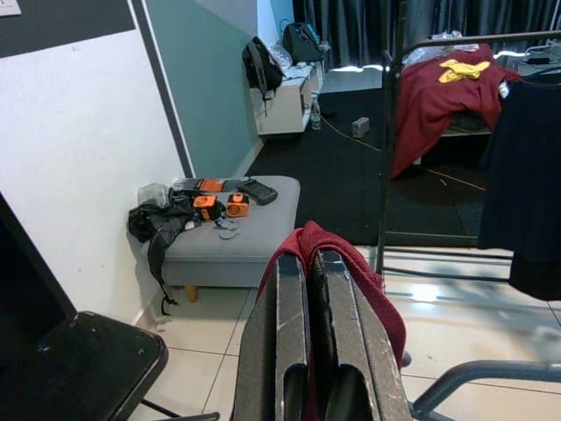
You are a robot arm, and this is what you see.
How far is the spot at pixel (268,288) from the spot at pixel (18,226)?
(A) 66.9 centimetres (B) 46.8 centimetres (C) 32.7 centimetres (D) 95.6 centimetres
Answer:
D
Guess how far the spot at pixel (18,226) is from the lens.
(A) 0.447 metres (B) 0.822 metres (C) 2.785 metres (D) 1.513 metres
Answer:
B
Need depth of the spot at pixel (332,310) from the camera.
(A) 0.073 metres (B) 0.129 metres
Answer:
A
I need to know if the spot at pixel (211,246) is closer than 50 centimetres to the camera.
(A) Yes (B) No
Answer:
B
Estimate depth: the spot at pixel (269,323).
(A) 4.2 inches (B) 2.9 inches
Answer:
B
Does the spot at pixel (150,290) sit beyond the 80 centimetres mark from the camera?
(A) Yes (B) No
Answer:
A
